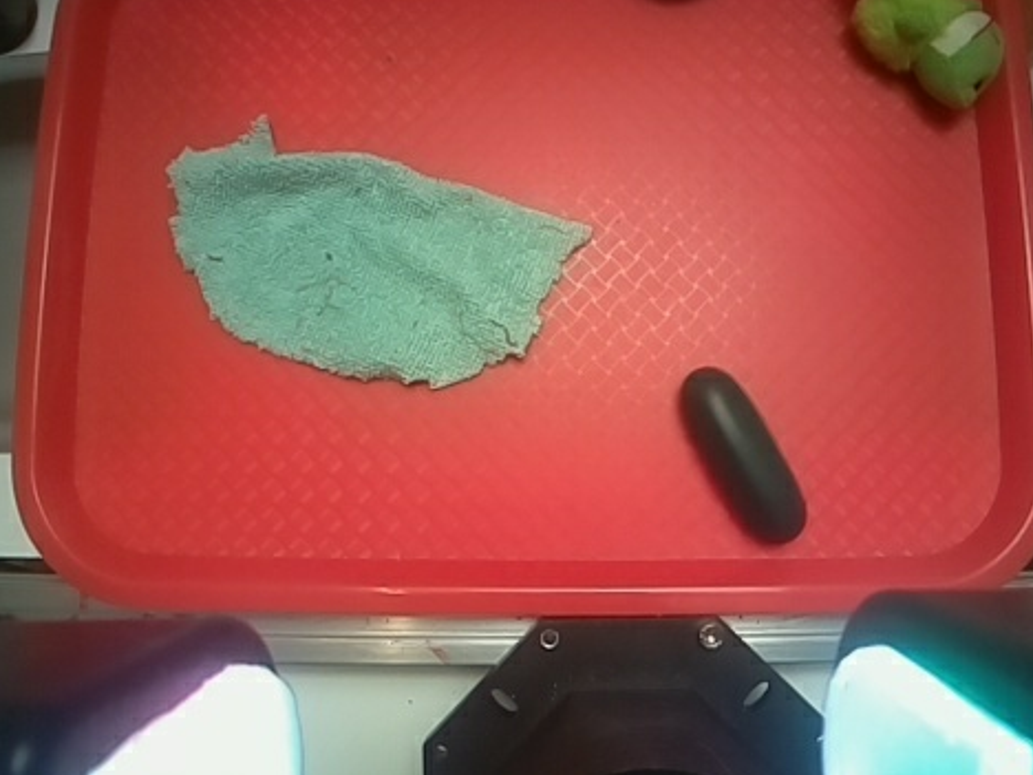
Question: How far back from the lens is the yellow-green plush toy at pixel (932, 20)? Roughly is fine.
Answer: About 28 centimeters

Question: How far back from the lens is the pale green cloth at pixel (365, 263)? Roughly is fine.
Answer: About 30 centimeters

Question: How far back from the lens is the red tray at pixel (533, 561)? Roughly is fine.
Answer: About 29 centimeters

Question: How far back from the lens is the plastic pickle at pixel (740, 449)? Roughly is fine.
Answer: About 27 centimeters

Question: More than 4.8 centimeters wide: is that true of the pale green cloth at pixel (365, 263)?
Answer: Yes

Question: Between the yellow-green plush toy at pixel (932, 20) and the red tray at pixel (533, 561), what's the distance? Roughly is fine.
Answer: About 27 centimeters

